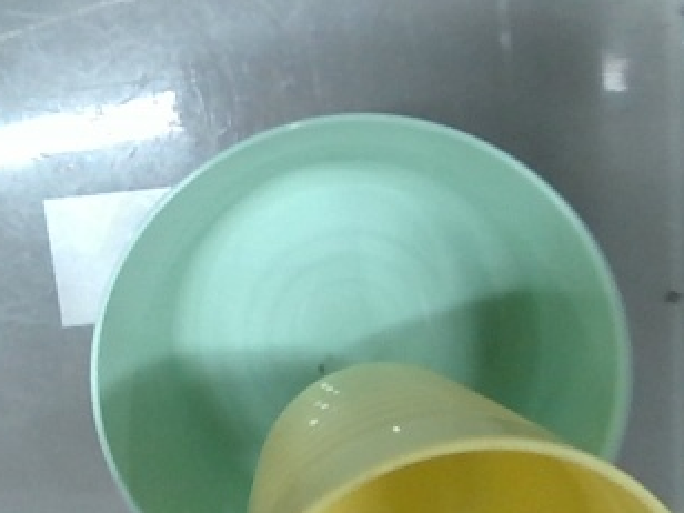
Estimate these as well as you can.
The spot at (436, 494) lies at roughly 9 in from the camera.
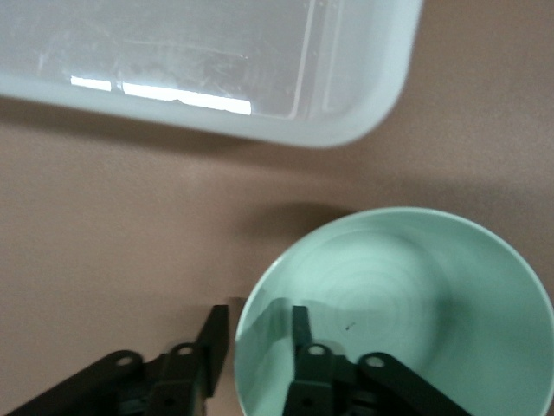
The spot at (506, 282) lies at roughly 5 in from the camera.
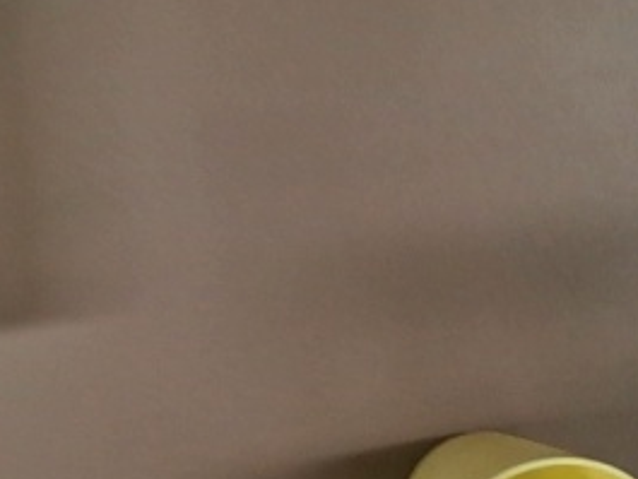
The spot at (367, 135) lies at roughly 13 in from the camera.
